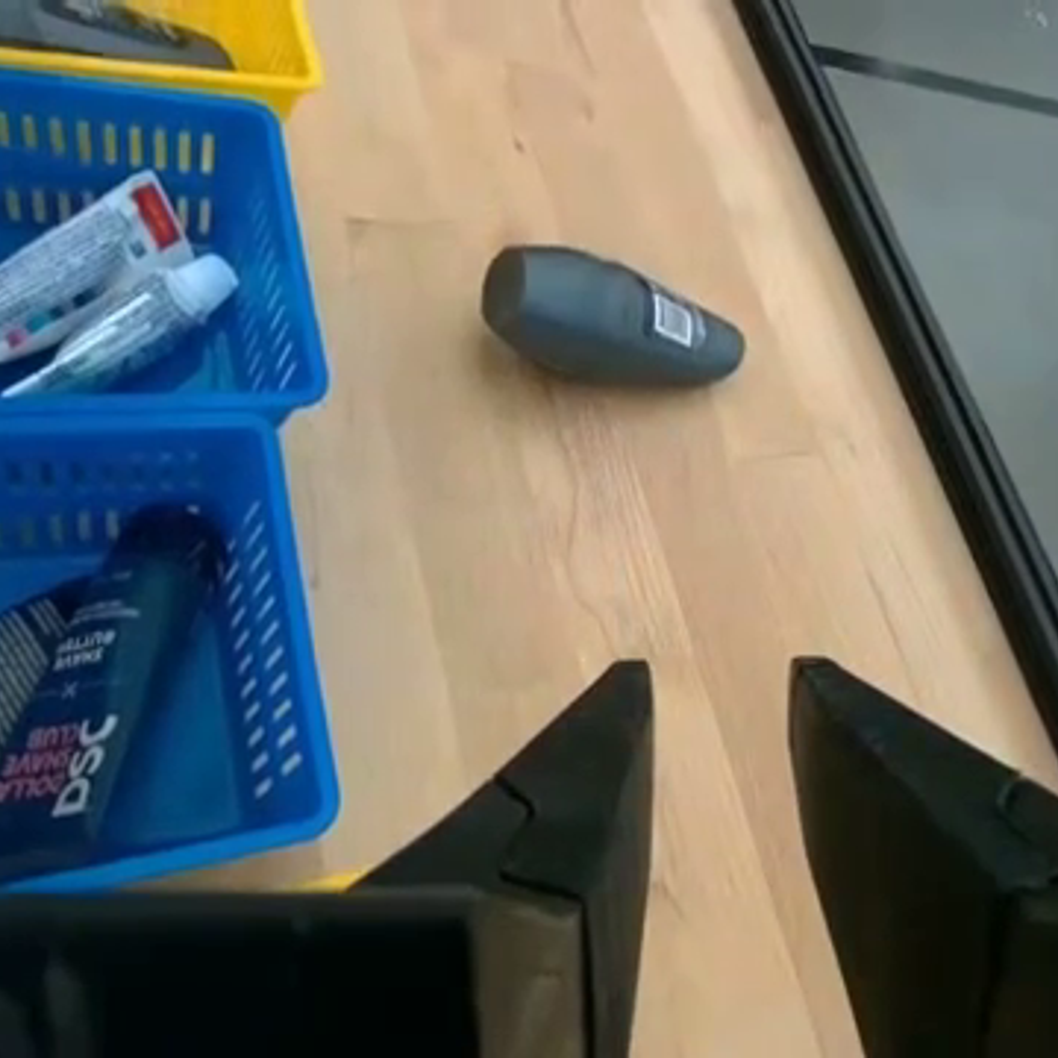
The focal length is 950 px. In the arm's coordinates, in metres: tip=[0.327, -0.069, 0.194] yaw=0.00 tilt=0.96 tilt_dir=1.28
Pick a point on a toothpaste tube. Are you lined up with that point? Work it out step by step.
Toothpaste tube: at (10, 318)
Going straight down, the gripper lands at: (393, 933)
Gap right in the image ≈ -0.137 m
Gap up in the image ≈ 0.151 m
Image right, in the arm's axes = (cos(yaw), sin(yaw)) = (cos(0.00), sin(0.00)) = (1.000, 0.000)
Image up, in the arm's axes = (-sin(yaw), cos(yaw)) = (0.000, 1.000)
Move = gap right × image right + gap up × image up = -0.137 × (1.000, 0.000) + 0.151 × (0.000, 1.000) = (-0.137, 0.151) m
Target = tip + move = (0.327, -0.069) + (-0.137, 0.151) = (0.190, 0.082) m
Distance to move = √((-0.137)² + 0.151²) = 0.204 m
Lined up (within 0.02 m)? 0.204 ≥ 0.02, so no
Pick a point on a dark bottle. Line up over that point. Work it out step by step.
Dark bottle: at (36, 818)
Going straight down, the gripper lands at: (393, 933)
Gap right in the image ≈ -0.089 m
Gap up in the image ≈ 0.012 m
Image right, in the arm's axes = (cos(yaw), sin(yaw)) = (cos(0.00), sin(0.00)) = (1.000, 0.000)
Image up, in the arm's axes = (-sin(yaw), cos(yaw)) = (0.000, 1.000)
Move = gap right × image right + gap up × image up = -0.089 × (1.000, 0.000) + 0.012 × (0.000, 1.000) = (-0.089, 0.012) m
Target = tip + move = (0.327, -0.069) + (-0.089, 0.012) = (0.238, -0.057) m
Distance to move = √((-0.089)² + 0.012²) = 0.090 m
Lined up already (within 0.02 m)? 0.090 ≥ 0.02, so no
